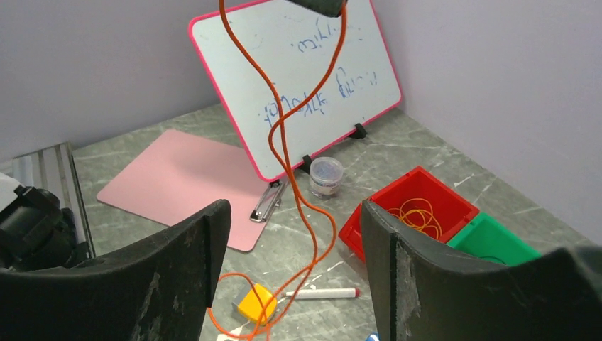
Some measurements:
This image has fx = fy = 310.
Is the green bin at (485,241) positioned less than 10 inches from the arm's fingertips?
No

